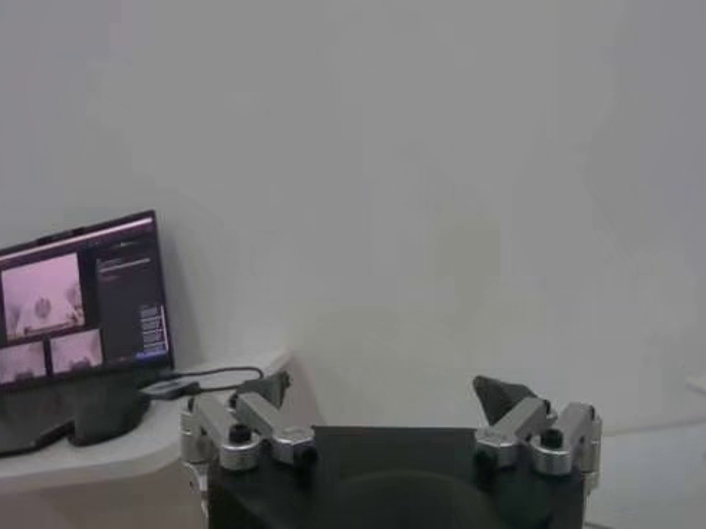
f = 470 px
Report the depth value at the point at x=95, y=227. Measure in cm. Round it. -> Depth: 79cm.
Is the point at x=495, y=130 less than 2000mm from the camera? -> yep
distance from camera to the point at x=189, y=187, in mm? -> It's roughly 776mm from the lens.
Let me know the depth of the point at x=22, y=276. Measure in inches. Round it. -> That's 33in.
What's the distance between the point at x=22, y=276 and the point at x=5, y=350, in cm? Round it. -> Roughly 13cm in a straight line.
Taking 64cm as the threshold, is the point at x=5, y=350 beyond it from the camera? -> yep
